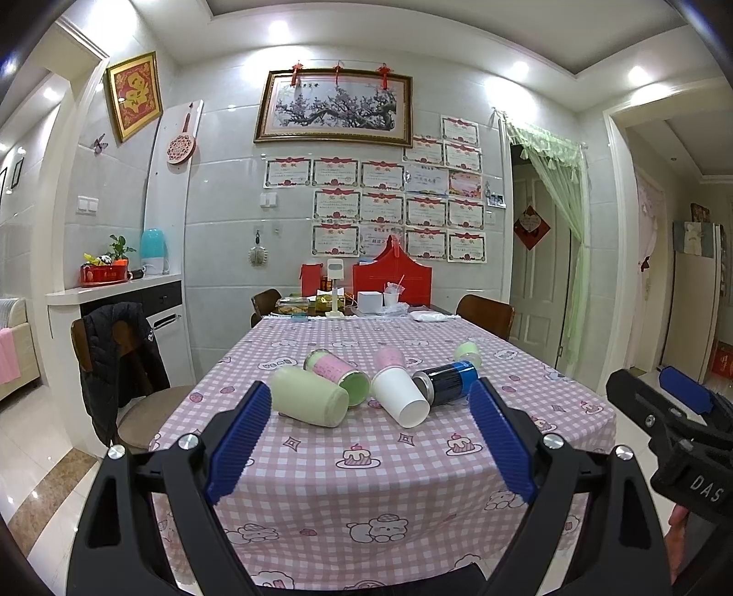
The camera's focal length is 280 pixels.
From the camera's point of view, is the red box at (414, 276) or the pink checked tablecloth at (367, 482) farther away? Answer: I think the red box.
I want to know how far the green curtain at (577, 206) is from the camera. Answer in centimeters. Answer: It's about 176.0 cm away.
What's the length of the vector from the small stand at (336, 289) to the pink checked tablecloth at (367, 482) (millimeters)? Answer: 893 mm or so.
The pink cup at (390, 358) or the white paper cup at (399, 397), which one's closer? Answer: Closer: the white paper cup
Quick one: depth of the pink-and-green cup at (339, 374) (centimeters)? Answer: Around 44.4 cm.
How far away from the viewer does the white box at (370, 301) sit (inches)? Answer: 49.4 in, roughly.
